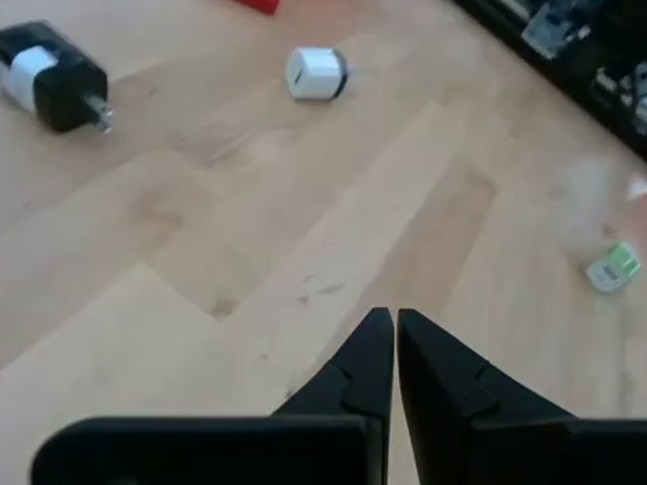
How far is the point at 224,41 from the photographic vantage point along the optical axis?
12.52 inches

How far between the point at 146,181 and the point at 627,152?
1.847 feet

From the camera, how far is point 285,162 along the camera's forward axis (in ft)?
0.909

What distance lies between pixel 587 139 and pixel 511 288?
1.007ft

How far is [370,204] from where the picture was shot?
288mm

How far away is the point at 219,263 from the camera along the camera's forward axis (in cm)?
22.1

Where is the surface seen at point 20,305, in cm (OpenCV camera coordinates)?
(-11.8, 2.5, 17.8)

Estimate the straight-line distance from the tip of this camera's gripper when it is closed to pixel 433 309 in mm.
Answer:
161

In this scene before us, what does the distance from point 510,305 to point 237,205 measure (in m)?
0.190

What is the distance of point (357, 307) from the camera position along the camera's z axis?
0.785 feet

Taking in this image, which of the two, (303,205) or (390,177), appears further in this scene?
(390,177)

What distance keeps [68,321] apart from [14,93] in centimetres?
11.5

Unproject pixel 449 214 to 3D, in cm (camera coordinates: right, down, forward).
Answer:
(9.2, -2.0, 31.4)

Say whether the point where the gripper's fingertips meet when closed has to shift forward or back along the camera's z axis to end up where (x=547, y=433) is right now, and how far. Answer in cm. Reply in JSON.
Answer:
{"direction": "back", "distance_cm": 7.0}

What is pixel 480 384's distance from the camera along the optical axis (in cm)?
6.6

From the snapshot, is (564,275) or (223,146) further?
(564,275)

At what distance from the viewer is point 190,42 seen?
302 mm

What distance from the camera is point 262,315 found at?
215mm

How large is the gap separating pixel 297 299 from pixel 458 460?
169 mm

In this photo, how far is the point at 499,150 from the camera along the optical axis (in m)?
0.396

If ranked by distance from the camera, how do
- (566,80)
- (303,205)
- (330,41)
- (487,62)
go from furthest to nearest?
(566,80), (487,62), (330,41), (303,205)

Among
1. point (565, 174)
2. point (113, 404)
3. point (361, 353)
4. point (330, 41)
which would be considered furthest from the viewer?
point (565, 174)

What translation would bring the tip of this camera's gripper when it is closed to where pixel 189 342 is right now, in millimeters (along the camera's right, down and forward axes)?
(-76, 24, 86)

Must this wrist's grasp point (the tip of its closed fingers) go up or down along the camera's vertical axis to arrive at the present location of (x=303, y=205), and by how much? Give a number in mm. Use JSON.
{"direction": "up", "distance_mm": 42}

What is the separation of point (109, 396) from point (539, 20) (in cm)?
67.4

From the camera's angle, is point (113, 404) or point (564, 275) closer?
point (113, 404)

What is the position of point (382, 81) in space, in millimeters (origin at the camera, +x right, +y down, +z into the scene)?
(51, -139, 375)
